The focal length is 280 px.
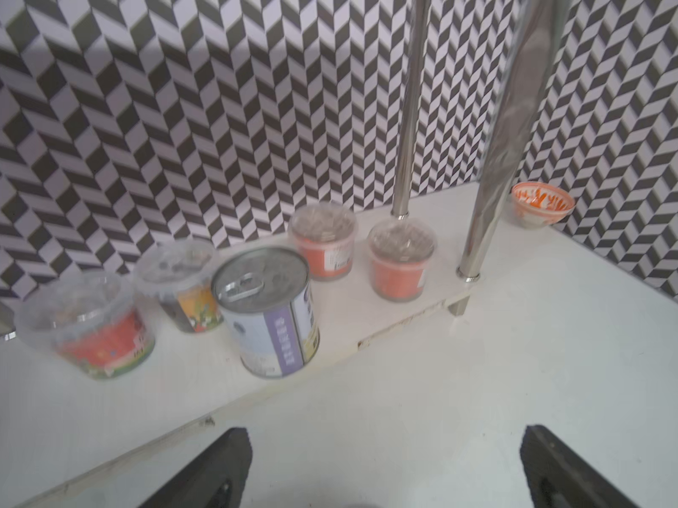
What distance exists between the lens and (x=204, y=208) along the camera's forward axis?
0.503m

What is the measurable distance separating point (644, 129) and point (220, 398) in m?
0.716

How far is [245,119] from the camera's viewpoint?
0.461 metres

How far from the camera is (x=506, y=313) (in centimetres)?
38.0

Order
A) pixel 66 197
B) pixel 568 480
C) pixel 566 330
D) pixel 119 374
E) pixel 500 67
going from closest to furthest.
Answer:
pixel 568 480
pixel 119 374
pixel 566 330
pixel 66 197
pixel 500 67

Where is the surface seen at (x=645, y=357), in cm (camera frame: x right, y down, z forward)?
(39.7, 12.4, 31.5)

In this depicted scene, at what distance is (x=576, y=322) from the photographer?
362mm

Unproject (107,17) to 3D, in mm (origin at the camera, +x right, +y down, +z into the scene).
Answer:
(-248, -240, 363)

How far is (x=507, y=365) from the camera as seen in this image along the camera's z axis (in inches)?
12.55

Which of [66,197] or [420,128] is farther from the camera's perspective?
[420,128]

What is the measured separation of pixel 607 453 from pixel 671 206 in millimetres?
435

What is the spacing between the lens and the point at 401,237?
0.304m

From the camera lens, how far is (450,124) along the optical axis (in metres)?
0.617

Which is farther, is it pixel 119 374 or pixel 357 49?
pixel 357 49

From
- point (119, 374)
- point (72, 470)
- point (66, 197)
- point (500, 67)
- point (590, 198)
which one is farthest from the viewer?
point (500, 67)

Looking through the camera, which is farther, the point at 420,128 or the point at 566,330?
the point at 420,128

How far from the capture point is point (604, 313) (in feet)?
1.215

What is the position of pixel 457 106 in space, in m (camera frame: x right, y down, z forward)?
(0.258, -0.295, 0.602)

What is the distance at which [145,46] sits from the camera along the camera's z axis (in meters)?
0.385

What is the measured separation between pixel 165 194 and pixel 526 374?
550mm

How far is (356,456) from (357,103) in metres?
0.498

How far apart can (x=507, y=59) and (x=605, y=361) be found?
58.6 centimetres

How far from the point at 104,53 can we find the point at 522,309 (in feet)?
1.982
